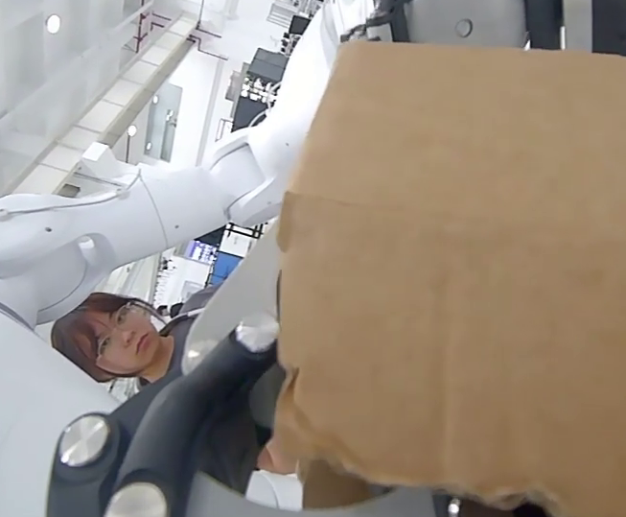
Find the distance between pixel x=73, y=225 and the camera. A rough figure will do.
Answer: Roughly 458mm
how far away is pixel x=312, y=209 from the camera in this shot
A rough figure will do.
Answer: Roughly 70mm
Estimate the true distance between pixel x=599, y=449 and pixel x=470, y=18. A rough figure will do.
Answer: Roughly 201mm
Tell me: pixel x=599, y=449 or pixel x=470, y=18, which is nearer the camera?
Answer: Pixel x=599, y=449
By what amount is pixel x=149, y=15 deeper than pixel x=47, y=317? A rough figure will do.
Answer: Roughly 5796mm
